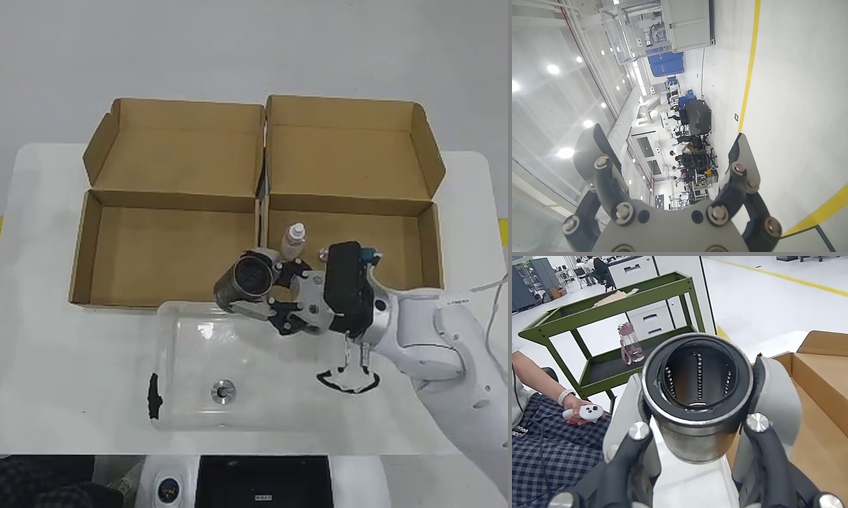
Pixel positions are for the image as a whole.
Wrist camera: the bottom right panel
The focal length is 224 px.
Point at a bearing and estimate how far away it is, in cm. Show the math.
Position in the image: (694, 417)
Edge pixels: (654, 418), (753, 369)
Apparent size = sqrt((753 - 654)^2 + (418 - 369)^2) = 110 px
Real size ≈ 5.1 cm
Distance = focal length * real size / apparent size = 224 * 5.1 / 110 = 10.4 cm
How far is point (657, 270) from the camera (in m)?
1.701
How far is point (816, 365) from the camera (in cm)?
43.4
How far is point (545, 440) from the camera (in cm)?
63.0
